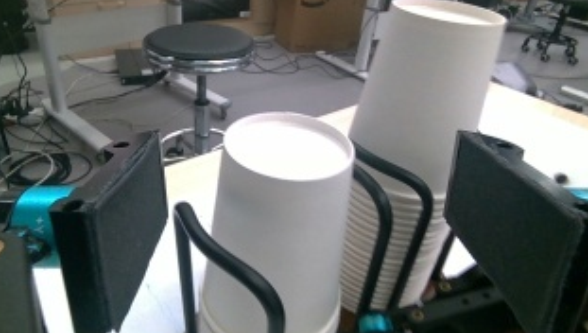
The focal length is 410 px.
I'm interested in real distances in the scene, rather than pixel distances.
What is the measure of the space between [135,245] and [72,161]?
5.171 feet

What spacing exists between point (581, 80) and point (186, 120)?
8.512 feet

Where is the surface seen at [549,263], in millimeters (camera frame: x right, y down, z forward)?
(44, 17, 74)

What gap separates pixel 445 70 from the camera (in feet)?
0.621

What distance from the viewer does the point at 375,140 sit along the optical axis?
0.720ft

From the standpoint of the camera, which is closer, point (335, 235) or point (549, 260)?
point (549, 260)

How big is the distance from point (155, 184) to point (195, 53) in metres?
1.032

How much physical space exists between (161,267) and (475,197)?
26.2cm

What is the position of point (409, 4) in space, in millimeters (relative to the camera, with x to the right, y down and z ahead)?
(57, -81, 205)

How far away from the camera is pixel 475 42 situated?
183mm

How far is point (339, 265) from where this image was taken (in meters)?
0.196

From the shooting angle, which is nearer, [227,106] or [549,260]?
[549,260]

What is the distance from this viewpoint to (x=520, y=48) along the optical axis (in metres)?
3.307

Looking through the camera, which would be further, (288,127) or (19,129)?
(19,129)

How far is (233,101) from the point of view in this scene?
6.665ft

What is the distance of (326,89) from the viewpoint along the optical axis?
7.477 feet

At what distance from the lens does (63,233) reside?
6.6 centimetres

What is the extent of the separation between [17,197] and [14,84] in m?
2.316

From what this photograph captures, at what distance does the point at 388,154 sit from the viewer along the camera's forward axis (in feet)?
0.710

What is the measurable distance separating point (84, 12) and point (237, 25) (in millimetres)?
1394

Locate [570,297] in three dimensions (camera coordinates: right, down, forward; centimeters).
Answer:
(4.7, 2.3, 7.4)

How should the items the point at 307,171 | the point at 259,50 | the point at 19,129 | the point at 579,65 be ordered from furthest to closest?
the point at 579,65
the point at 259,50
the point at 19,129
the point at 307,171

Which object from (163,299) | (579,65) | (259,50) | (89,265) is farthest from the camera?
(579,65)
